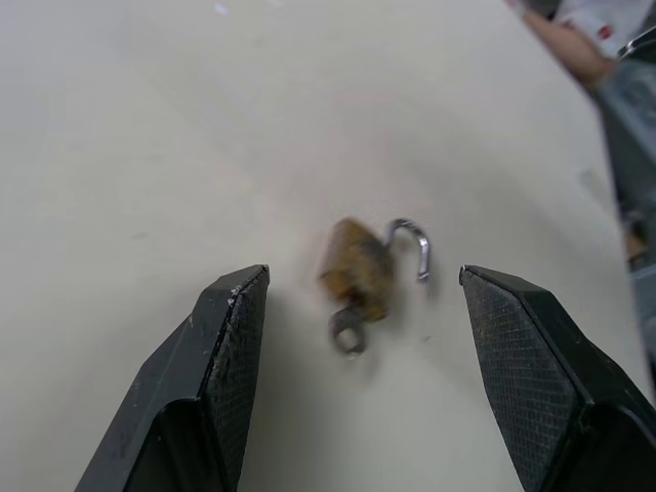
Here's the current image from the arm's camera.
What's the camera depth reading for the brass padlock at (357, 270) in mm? Approximately 107 millimetres
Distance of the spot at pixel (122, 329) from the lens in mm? Approximately 83 millimetres
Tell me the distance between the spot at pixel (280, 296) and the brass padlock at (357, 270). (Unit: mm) Approximately 21 millimetres
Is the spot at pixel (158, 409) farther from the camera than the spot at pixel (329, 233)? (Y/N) N
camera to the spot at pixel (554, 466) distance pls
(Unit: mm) Approximately 64 millimetres
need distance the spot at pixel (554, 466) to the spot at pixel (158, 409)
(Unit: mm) Approximately 62 millimetres
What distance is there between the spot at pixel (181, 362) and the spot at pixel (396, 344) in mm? Approximately 69 millimetres
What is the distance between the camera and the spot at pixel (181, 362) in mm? Approximately 63 millimetres
